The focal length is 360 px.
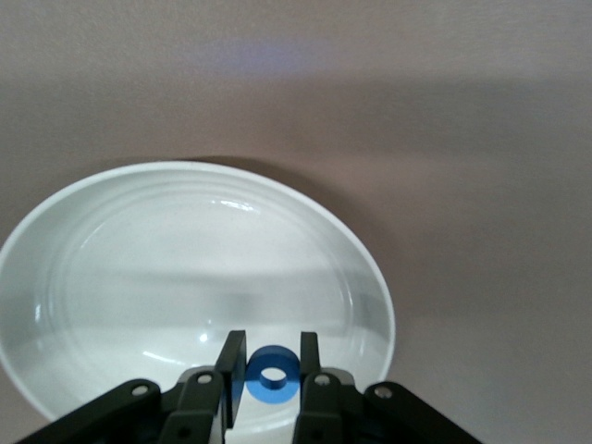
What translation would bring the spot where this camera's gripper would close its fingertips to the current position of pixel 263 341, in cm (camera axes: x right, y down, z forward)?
(-0.9, 0.8, 4.2)

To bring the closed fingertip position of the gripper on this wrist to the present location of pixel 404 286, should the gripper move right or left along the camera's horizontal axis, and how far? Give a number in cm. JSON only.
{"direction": "right", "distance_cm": 6.9}

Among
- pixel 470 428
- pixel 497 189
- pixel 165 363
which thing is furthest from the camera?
pixel 470 428

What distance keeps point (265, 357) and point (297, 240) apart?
0.187ft

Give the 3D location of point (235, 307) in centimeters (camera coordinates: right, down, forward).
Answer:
(-3.4, 4.6, 19.6)

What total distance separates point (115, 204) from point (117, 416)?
97 millimetres

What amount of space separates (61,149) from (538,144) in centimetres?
22.1

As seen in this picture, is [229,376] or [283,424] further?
[283,424]

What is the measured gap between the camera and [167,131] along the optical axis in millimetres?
160

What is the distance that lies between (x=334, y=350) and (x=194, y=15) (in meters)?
0.179

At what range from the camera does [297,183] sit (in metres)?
0.171

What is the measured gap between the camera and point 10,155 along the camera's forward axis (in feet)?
0.533

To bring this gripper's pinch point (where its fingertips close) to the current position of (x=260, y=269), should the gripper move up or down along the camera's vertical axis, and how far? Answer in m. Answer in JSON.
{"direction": "up", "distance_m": 0.036}

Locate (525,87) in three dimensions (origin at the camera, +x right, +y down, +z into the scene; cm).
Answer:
(10.0, -6.0, 15.6)

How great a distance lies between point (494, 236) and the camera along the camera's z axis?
186 mm

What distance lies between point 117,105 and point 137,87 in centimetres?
1.2

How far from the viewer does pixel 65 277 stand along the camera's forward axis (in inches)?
7.10

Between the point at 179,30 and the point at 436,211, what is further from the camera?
the point at 436,211

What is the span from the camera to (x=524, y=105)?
0.523ft

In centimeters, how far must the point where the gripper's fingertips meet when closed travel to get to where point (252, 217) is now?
6.4

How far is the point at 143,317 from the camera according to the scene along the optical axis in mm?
197

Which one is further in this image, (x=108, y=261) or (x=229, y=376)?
(x=108, y=261)

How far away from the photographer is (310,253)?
0.180 m

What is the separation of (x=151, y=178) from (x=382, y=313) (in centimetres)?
12.6

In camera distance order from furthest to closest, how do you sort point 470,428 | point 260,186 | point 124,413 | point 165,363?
point 470,428 → point 165,363 → point 260,186 → point 124,413

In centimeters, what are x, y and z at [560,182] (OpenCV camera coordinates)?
(12.9, -2.0, 17.5)

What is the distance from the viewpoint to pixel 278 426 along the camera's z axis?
226 millimetres
